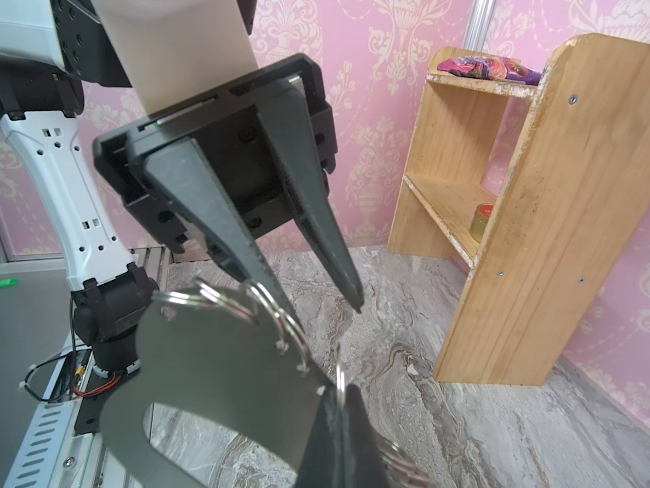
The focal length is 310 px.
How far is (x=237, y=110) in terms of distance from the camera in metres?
0.13

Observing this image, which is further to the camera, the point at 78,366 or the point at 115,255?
the point at 78,366

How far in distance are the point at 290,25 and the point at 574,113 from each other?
1.779ft

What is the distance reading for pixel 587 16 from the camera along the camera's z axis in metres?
0.53

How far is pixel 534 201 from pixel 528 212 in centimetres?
1.5

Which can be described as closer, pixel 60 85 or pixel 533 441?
pixel 60 85

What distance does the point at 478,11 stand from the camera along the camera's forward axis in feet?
2.35

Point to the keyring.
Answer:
(221,363)

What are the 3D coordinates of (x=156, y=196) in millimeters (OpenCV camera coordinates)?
(-70, -19, 132)

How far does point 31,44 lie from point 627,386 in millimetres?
919

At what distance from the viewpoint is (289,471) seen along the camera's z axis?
1.277 ft

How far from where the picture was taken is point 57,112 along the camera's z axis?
0.36 meters

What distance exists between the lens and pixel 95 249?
1.281ft

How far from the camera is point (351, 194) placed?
85.7 cm

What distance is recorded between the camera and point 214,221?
110 millimetres

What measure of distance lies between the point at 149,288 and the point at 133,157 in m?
0.36

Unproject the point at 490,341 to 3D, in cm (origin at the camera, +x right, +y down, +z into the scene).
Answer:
(25.9, 14.1, 47.9)

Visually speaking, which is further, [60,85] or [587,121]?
[60,85]
